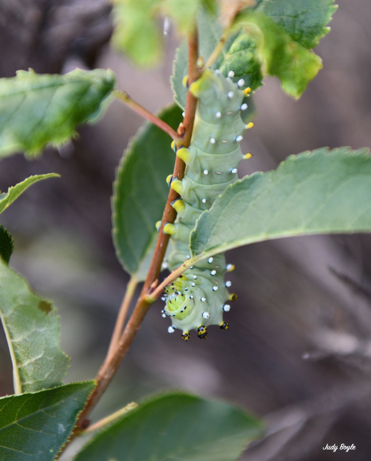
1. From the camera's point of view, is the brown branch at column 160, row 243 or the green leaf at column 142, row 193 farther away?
green leaf
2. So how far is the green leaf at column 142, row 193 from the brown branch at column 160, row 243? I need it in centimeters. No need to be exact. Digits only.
5
